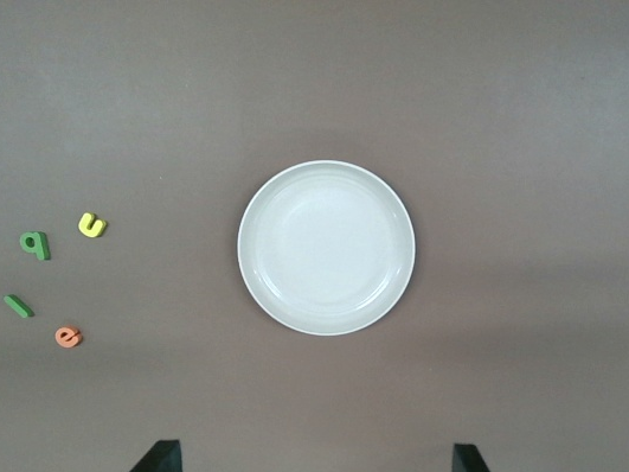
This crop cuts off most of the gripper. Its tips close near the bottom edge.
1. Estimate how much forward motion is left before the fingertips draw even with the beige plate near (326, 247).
37.7 centimetres
